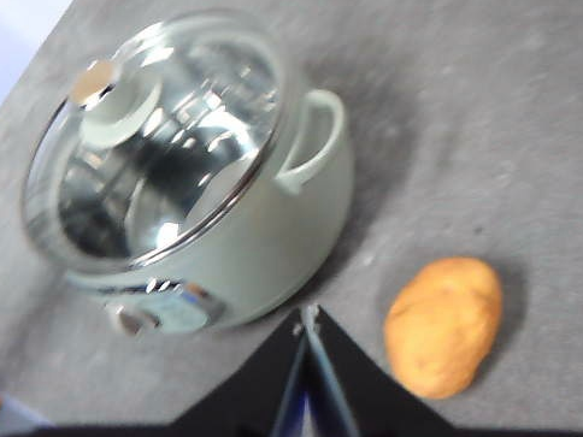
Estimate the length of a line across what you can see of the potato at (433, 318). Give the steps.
Real size ≈ 6.4 cm
Opposite edges: (396, 297), (489, 351)
Size in pixels = √((489 - 396)² + (351 - 297)²) = 108 px
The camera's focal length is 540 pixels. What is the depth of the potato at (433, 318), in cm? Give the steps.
Distance from the camera = focal length · real size / size in pixels = 540 · 6.4 / 108 = 32.0 cm
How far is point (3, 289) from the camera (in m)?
0.624
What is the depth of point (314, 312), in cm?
12.7
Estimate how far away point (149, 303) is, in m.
0.376
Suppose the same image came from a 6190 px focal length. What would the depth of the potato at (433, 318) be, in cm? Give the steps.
Distance from the camera = focal length · real size / size in pixels = 6190 · 6.4 / 108 = 366.8 cm
